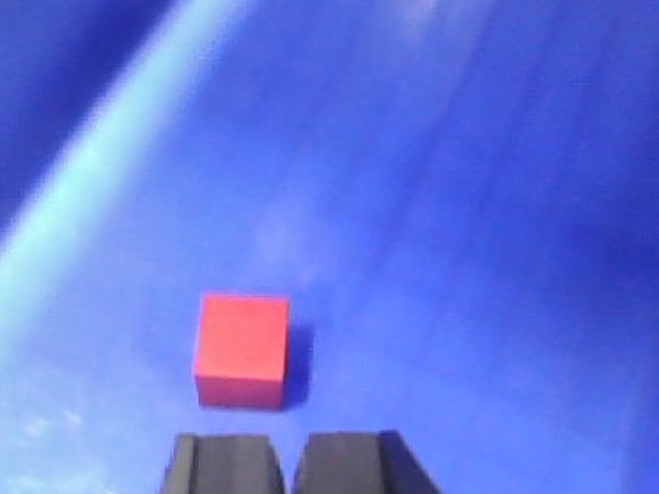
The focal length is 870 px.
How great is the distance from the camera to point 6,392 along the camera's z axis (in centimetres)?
36.5

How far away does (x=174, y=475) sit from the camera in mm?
102

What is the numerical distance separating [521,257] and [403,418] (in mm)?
104

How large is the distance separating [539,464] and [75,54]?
0.30 m

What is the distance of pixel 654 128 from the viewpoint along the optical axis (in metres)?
0.47

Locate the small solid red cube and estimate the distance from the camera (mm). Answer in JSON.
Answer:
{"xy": [243, 351], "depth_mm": 346}

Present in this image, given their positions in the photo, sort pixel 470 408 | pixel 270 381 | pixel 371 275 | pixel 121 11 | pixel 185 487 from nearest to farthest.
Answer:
pixel 185 487
pixel 270 381
pixel 470 408
pixel 371 275
pixel 121 11

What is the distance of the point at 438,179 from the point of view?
44.8cm

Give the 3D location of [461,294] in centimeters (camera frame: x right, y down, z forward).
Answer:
(6.1, 2.2, 40.8)

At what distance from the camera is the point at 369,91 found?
0.48 metres

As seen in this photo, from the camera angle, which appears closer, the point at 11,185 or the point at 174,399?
the point at 174,399

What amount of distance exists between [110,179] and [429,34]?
0.21 m

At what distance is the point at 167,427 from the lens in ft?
1.19

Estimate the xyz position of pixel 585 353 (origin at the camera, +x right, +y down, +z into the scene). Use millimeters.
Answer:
(112, 47, 391)

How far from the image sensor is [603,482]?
1.170 ft

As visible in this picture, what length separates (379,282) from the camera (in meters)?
0.41

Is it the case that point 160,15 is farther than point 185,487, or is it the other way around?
point 160,15
